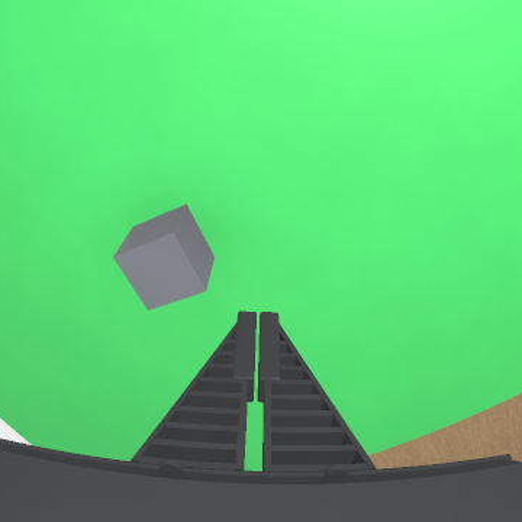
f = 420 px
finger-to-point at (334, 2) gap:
13.8cm
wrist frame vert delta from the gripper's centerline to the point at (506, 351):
Down by 8.9cm
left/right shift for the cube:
Left by 4.2cm
